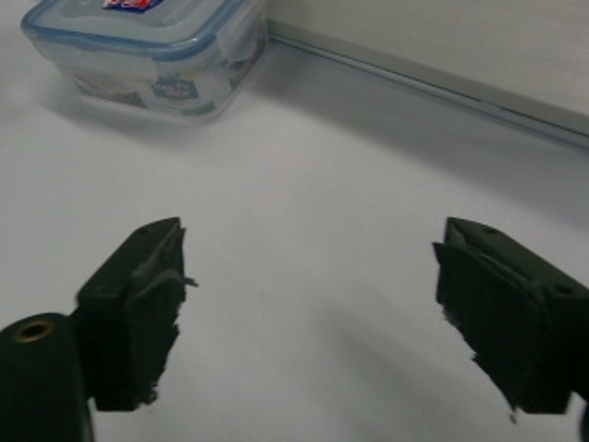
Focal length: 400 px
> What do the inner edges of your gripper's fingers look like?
They look ragged and torn, with small bits sticking out.
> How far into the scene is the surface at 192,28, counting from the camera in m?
0.183 meters.
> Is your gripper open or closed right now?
My gripper is open, with a wide gap between its two fingers.
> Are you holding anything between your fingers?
No, nothing is between them.
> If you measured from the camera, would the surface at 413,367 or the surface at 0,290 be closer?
The surface at 413,367.
